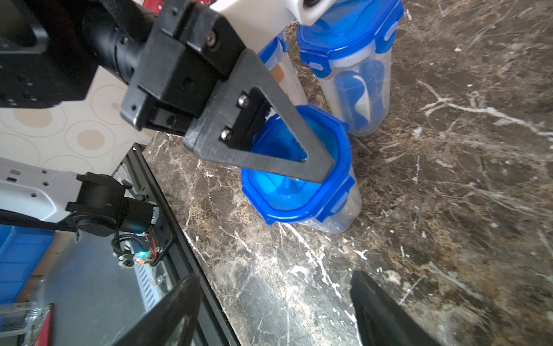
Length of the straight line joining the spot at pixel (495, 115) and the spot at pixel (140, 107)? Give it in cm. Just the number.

33.2

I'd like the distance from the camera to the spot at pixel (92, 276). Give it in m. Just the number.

0.471

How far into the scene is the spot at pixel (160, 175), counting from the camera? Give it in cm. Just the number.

49.2

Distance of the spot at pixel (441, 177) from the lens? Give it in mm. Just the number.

219

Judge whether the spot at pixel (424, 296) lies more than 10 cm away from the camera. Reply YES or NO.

YES

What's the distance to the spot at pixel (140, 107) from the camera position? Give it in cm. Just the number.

9.5

